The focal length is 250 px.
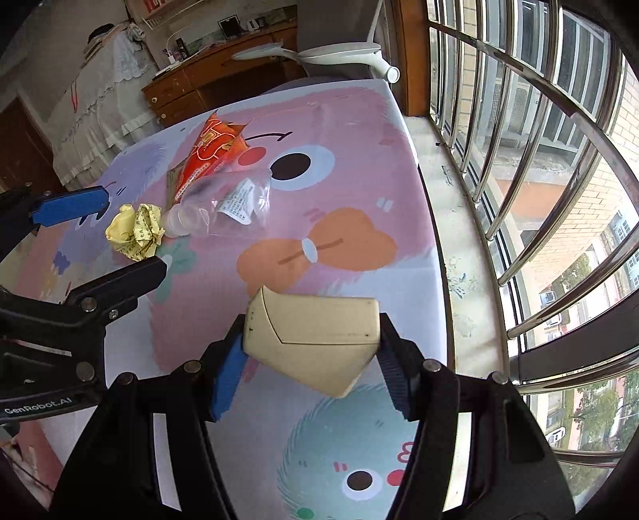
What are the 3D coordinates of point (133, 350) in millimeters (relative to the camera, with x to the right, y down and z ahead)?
(-162, 89, 165)

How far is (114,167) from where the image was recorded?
1.425ft

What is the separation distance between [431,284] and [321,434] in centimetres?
11.6

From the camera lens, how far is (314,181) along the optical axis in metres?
0.222

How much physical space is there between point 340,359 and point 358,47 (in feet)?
2.333

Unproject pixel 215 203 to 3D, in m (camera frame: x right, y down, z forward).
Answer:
(-0.082, -0.042, 0.192)

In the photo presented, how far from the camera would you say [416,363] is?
0.077m

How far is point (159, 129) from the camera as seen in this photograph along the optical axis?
4.398 ft

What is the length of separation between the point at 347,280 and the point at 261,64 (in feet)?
4.303

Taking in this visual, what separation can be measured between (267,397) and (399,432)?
8.1 cm

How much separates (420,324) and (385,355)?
0.053 metres

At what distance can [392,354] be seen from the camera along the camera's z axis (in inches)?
3.41

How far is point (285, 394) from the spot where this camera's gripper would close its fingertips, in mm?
52

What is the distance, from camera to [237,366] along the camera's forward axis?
92 millimetres

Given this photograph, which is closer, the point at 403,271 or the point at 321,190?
the point at 403,271

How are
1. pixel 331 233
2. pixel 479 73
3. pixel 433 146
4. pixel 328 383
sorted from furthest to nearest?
pixel 433 146 > pixel 479 73 > pixel 331 233 > pixel 328 383

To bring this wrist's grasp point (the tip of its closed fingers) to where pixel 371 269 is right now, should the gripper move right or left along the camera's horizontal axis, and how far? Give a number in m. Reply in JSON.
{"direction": "right", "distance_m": 0.039}

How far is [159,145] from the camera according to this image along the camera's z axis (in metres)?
0.396

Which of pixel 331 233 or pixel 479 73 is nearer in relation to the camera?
pixel 331 233

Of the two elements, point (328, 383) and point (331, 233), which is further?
point (331, 233)

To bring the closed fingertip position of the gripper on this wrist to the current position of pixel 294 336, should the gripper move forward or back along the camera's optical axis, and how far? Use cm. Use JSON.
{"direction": "back", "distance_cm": 2.7}

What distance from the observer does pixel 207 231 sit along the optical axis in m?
0.208

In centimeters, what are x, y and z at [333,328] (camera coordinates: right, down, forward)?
(0.9, 3.3, 10.4)

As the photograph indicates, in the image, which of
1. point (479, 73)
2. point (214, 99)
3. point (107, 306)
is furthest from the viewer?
point (214, 99)

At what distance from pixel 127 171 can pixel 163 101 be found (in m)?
1.223

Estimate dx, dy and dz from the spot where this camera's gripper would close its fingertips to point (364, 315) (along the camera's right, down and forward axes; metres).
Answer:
(0.022, -0.008, -0.023)

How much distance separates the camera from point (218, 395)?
0.068 m
